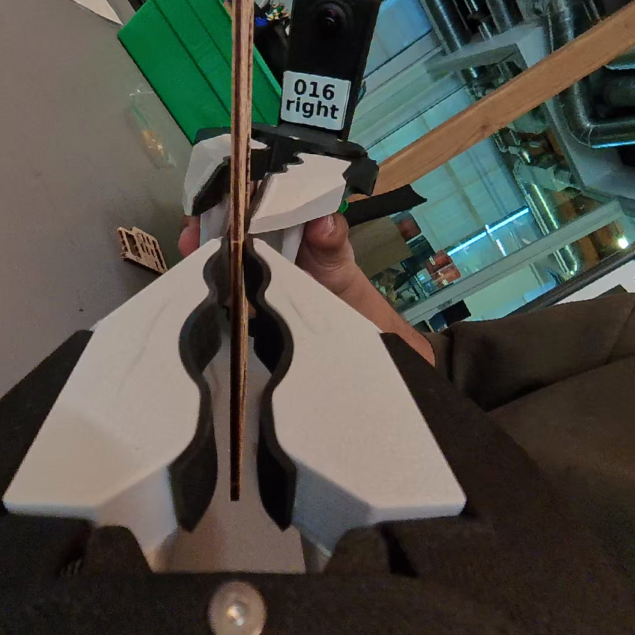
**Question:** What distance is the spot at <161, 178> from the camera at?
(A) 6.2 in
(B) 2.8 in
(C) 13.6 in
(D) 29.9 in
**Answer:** (C)

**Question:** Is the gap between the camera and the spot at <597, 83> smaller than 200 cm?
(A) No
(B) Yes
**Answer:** (A)

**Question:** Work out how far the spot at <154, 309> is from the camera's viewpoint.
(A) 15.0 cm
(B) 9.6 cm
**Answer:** (B)

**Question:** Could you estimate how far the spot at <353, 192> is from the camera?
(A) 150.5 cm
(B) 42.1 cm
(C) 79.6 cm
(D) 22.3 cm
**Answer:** (D)

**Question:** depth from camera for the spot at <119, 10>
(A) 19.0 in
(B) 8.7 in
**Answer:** (A)

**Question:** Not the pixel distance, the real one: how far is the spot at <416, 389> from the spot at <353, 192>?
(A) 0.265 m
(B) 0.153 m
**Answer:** (B)

